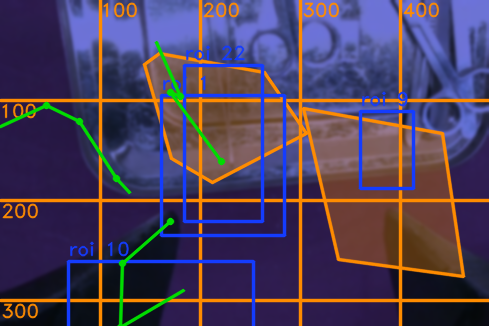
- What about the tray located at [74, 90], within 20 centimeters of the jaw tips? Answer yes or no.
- Yes
